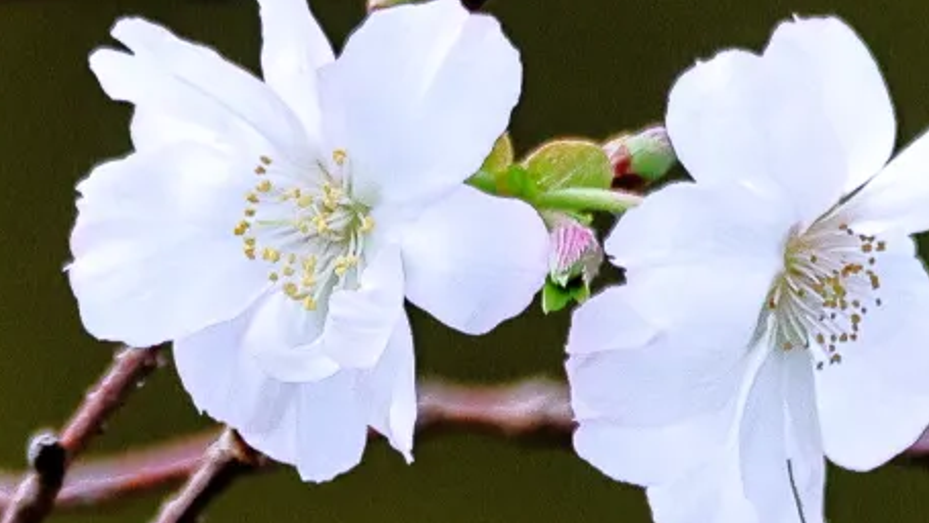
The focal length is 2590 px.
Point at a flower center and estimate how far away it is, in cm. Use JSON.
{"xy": [307, 227], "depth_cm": 18.9}
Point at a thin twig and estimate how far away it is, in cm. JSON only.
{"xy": [164, 464], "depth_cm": 22.7}
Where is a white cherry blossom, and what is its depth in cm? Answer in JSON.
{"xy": [783, 293], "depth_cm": 18.4}
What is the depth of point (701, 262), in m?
0.17
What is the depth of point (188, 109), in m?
0.18
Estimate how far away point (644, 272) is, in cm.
16.9
